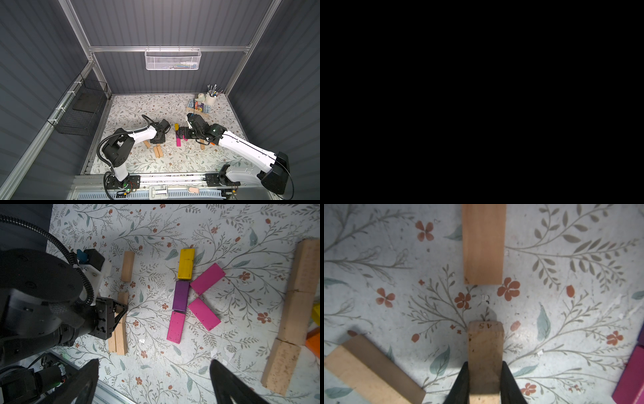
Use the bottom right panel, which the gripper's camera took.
Which way should you move, and how far in each direction, so you point directly at the plain tan block at pixel column 486, row 342? (Unit: centimeters)
=> Right 0 cm, up 3 cm
distance from camera to the plain tan block at pixel column 486, row 342? (Unit: centimeters)
=> About 8 cm
